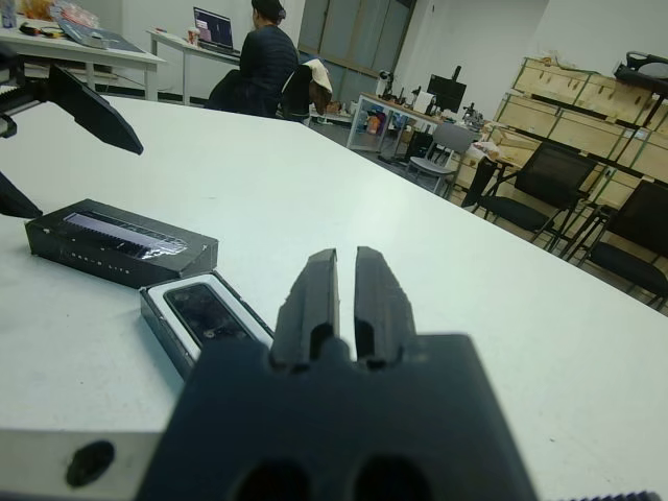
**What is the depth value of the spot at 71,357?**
159 mm

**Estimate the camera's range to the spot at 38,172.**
298 mm

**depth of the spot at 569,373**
265 mm

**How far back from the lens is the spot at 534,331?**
305 mm

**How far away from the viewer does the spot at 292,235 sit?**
333 mm

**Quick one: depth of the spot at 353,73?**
4089 mm

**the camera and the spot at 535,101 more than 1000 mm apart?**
Yep

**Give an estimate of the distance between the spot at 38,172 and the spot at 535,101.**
2745 mm

